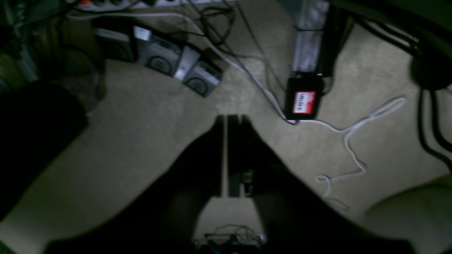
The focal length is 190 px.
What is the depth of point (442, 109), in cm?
68.8
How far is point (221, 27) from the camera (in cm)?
52.8
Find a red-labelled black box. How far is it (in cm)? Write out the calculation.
Pixel: (303, 98)
Opposite edges: (286, 95), (320, 98)
Apparent span = √((320 - 286)² + (98 - 95)²) = 34 px
Actual span ≈ 10.0 cm
Depth = focal length · actual span / apparent span = 190 · 10.0 / 34 = 55.9 cm
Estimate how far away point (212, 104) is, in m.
0.695
